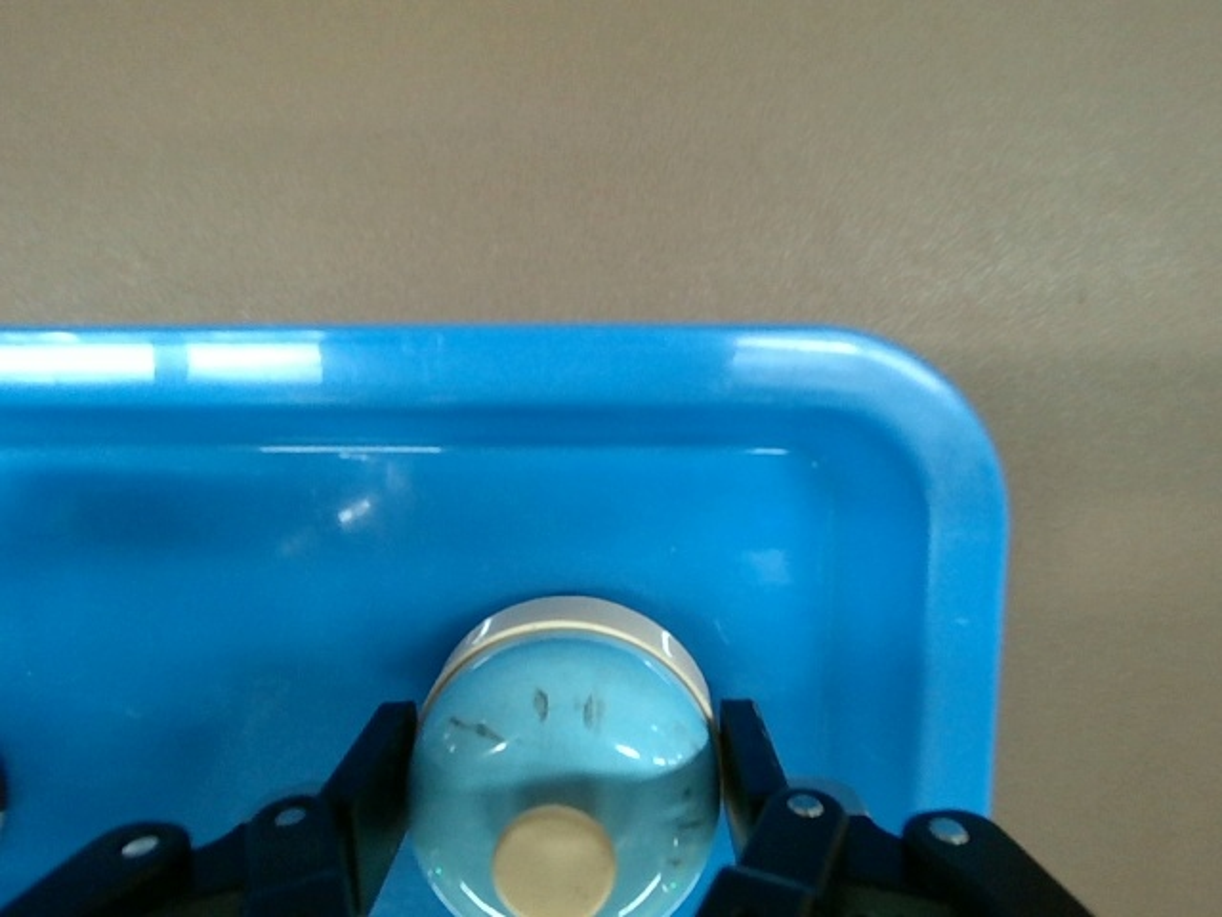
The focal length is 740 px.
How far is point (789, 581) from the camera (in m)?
0.161
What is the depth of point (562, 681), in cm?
13.1
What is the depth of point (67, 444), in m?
0.160
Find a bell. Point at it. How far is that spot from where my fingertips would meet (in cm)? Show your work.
Where the fingertips would meet: at (566, 730), depth ≈ 16.4 cm
Bell: at (569, 755), depth ≈ 12.4 cm
Forward = object depth - fingertip depth = 12.4 - 16.4 = -4.0 cm
Right of the fingertips ≈ 0.3 cm
Down from the fingertips ≈ -1.0 cm
Distance = sqrt(forward^2 + right^2 + down^2) = sqrt((-4.0)^2 + 0.3^2 + (-1.0)^2) = 4.1 cm
